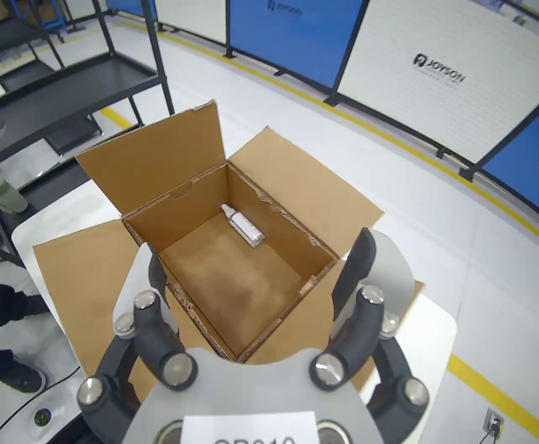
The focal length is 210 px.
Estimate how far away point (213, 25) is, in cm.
232.7
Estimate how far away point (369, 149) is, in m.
1.799
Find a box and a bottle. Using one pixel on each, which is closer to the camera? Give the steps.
Box: at (177, 210), depth ≈ 42.2 cm
Bottle: at (244, 225), depth ≈ 48.3 cm
Compare the depths: 42.2 < 48.3
Closer: box
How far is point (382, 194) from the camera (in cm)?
152.9
